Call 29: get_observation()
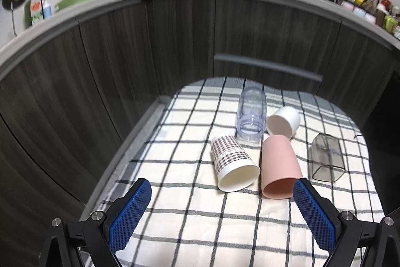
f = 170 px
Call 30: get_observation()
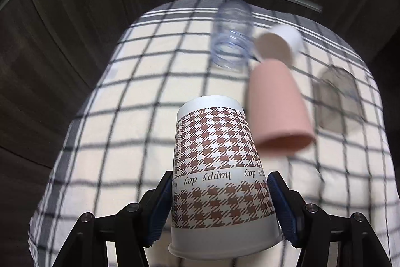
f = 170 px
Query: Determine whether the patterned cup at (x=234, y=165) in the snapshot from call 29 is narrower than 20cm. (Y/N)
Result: Y
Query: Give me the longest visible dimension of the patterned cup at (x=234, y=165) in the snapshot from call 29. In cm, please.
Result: Maybe 10.2cm.
